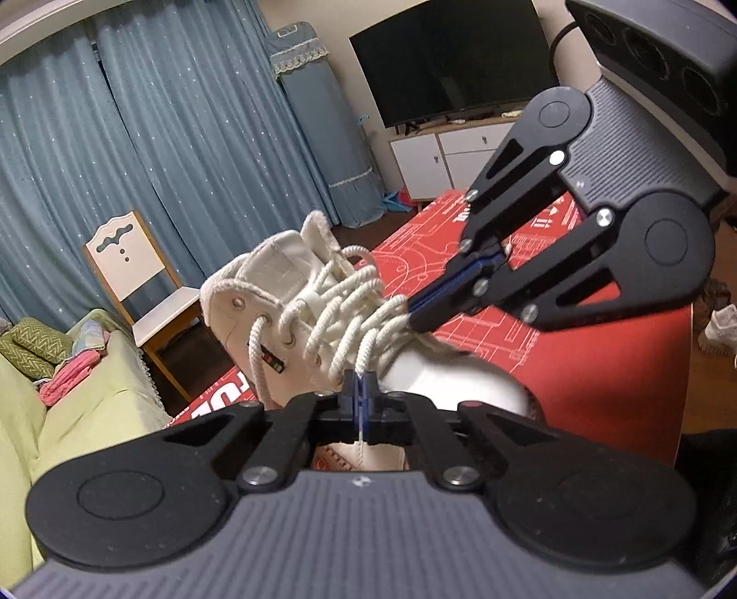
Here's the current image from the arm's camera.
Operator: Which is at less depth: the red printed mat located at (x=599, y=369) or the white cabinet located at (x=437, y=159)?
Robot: The red printed mat
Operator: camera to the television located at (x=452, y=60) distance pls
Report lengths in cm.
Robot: 159.2 cm
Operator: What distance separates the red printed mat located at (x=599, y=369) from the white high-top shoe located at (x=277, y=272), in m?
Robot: 0.230 m
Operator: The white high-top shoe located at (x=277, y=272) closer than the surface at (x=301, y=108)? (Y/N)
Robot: Y
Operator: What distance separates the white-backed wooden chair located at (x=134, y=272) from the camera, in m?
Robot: 1.569 m
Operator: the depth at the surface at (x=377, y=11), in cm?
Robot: 171.6 cm
